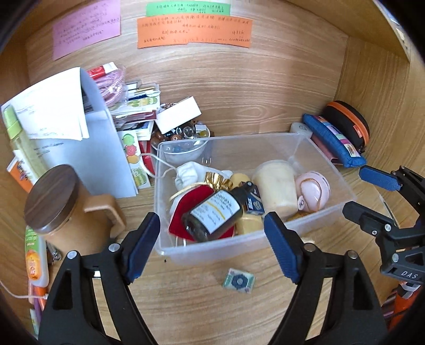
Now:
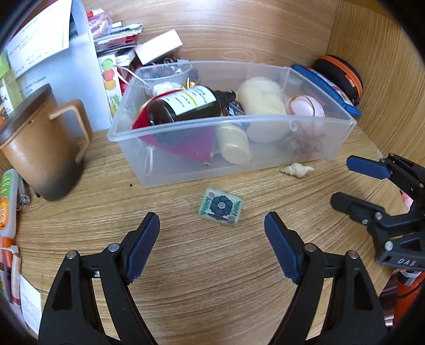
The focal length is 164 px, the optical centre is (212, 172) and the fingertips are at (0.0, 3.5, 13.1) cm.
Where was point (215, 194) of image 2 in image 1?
[235, 273]
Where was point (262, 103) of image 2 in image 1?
[276, 193]
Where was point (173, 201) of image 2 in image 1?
[202, 275]
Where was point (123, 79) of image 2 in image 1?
[145, 152]
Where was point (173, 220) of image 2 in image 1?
[202, 290]
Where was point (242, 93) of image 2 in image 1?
[259, 178]
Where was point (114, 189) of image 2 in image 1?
[150, 263]
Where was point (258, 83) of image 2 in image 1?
[274, 168]
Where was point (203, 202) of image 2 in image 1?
[226, 279]
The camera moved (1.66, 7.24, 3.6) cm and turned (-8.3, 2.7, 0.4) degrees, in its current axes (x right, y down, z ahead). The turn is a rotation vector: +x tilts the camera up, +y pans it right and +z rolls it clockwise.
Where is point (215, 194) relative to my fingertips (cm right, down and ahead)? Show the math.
In image 1: (235, 273)
Lens distortion: too large to triangulate
Estimated depth ≈ 14.1 cm
Right of the camera = (x - centre x) · depth / focal length = (215 - 212) · 14.1 / 164 = 0.3 cm
Down from the camera = (y - centre y) · depth / focal length = (194 - 172) · 14.1 / 164 = 1.9 cm
Offset = (right, down, depth) - fingertips = (0.3, 1.9, 14.1) - (0.0, 3.5, 13.1) = (0.3, -1.6, 1.0) cm
Between the fingers? maybe
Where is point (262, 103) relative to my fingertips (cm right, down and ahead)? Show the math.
In image 1: (276, 193)
Lens distortion: too large to triangulate
Estimated depth ≈ 16.2 cm
Right of the camera ≈ 5.4 cm
Down from the camera ≈ -7.5 cm
Offset = (right, down, depth) - fingertips = (5.4, -7.5, 16.2) - (0.0, 3.5, 13.1) = (5.4, -11.0, 3.1) cm
Between the fingers? no
